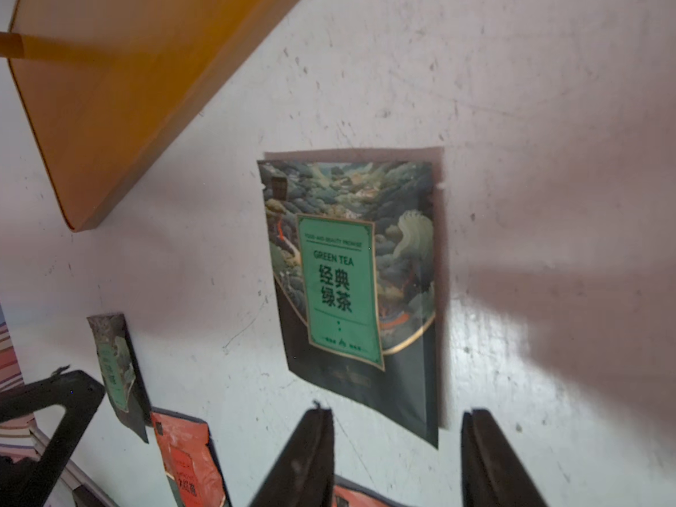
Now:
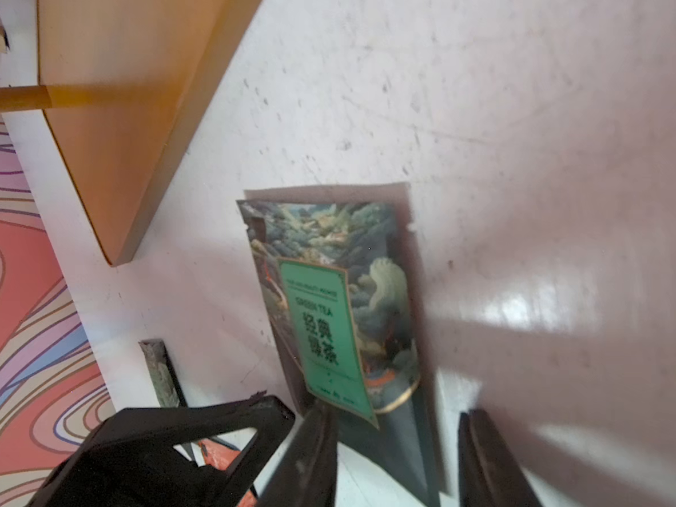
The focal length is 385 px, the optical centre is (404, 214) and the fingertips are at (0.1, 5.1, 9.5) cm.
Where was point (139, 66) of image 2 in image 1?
[162, 29]
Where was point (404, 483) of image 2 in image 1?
[400, 421]
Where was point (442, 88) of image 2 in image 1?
[485, 70]
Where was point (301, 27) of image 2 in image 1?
[356, 8]
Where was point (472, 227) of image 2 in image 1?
[496, 184]
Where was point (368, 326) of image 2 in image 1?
[390, 272]
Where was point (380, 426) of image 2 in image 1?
[385, 366]
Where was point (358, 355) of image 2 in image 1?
[375, 300]
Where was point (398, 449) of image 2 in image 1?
[400, 388]
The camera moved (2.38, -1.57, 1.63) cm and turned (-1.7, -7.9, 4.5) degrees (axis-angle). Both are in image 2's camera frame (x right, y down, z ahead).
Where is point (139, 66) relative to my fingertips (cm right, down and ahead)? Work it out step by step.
Match in image 1: (162, 29)
Lens distortion: small
Without the rotation = (162, 29) rotated by (1.7, 7.9, -4.5) degrees = (215, 46)
Disparity in x = 215 - 139 = 76 px
Pixels from centre = 215 - 404 = -189 px
Depth = (focal length · move right - pixels from centre · move ahead) / disparity = (385 · 2.38 - (-189) · 1.63) / 76 = (916.3 - (-308.07)) / 76 = 1224.37 / 76 = 16.1 cm
Right of the camera ≈ -11.1 cm
Down from the camera ≈ -5.8 cm
From the fingertips = (right, down, depth) - fingertips = (-11.1, -5.8, 16.1) - (0.1, 5.1, 9.5) = (-11.2, -10.9, 6.6) cm
Would closing now pinch that exact spot? no
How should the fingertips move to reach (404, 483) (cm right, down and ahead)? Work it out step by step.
Match in image 1: (400, 421)
Lens distortion: small
Without the rotation = (400, 421) rotated by (1.7, 7.9, -4.5) degrees = (469, 406)
Disparity in y = 406 - 483 = -77 px
Pixels from centre = 406 - 214 = 192 px
Depth = (focal length · move down - pixels from centre · move ahead) / disparity = (385 · (-1.57) - 192 · 1.63) / (-77) = (-604.45 - 312.96) / (-77) = -917.41 / (-77) = 11.9 cm
Right of the camera ≈ 0.0 cm
Down from the camera ≈ 7.8 cm
From the fingertips = (right, down, depth) - fingertips = (0.0, 7.8, 11.9) - (0.1, 5.1, 9.5) = (-0.1, 2.7, 2.4) cm
Would closing now pinch that exact spot? no
